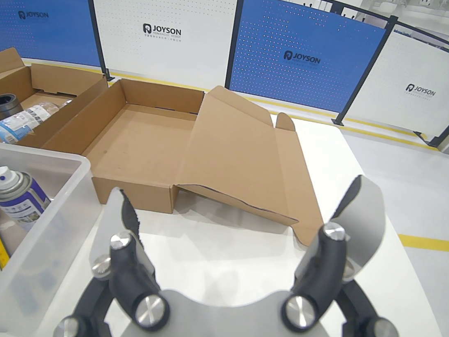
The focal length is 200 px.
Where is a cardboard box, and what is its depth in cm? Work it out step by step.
Pixel: (144, 139)
Edges: (65, 125), (308, 175)
Apparent size = sqrt((308 - 65)**2 + (175 - 125)**2) = 248 px
Real size ~ 48.4 cm
Depth = focal length * real size / apparent size = 200 * 48.4 / 248 = 39.0 cm
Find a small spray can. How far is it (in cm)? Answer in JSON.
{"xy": [16, 192], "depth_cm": 19.4}
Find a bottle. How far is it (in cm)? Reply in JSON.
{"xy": [14, 127], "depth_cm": 31.0}
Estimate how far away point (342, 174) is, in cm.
46.0
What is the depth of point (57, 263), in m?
0.22
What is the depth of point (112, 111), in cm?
45.8
